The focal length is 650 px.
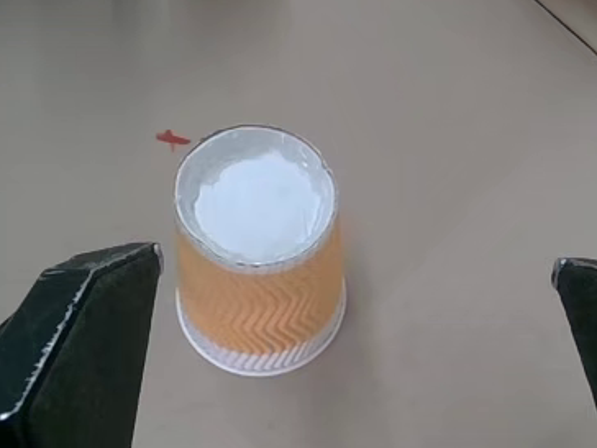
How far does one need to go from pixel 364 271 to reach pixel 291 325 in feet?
0.22

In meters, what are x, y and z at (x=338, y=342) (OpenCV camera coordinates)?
(0.017, 0.049, 0.271)

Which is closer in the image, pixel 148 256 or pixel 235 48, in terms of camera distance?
pixel 148 256

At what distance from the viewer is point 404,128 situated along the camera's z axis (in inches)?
12.82

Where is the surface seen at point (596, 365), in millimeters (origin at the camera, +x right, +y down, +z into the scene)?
(42, 20, 91)

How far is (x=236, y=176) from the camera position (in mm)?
212

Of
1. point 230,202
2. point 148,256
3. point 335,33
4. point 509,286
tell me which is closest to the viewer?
point 148,256

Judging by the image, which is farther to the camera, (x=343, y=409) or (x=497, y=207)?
(x=497, y=207)

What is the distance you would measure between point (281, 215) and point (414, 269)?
103 millimetres

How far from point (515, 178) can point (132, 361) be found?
263 millimetres

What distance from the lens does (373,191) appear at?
1.007 feet

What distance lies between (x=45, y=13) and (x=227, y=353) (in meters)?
0.22

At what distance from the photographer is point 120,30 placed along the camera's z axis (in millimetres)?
350

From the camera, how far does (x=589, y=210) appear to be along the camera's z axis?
30.6 cm

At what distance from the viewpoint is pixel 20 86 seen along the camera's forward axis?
0.33 meters

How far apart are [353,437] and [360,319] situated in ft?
0.16

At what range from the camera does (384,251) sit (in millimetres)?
292

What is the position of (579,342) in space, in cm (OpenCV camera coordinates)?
(4.2, 1.8, 9.6)

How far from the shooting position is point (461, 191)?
0.31m

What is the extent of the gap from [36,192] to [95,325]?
0.812 ft

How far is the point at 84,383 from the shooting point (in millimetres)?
70

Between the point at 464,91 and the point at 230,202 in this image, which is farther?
the point at 464,91

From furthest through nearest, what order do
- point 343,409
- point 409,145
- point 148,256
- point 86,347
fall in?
point 409,145 > point 343,409 > point 148,256 > point 86,347
